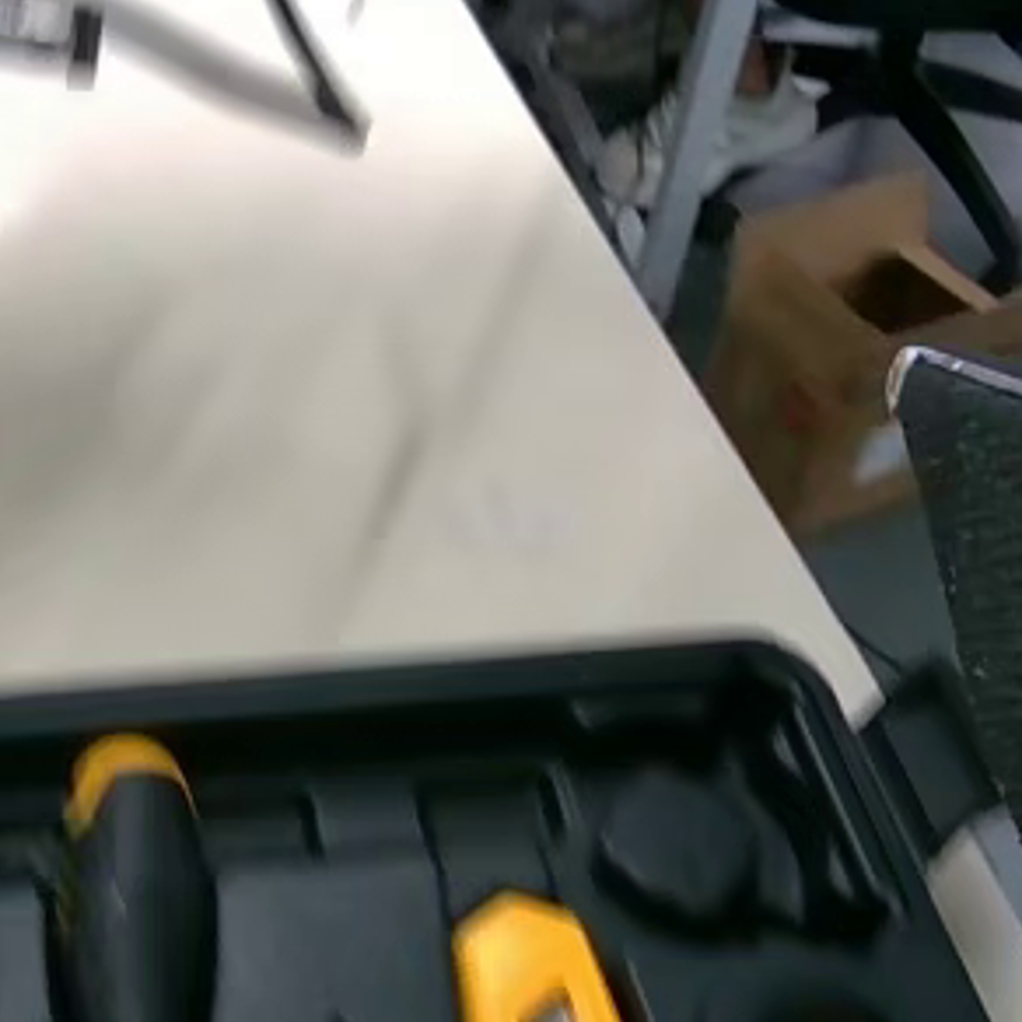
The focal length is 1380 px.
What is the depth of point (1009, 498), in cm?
8.6
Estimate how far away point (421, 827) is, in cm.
25.9
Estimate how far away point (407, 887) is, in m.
0.247
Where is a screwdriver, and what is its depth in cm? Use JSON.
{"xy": [141, 887], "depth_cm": 23.5}
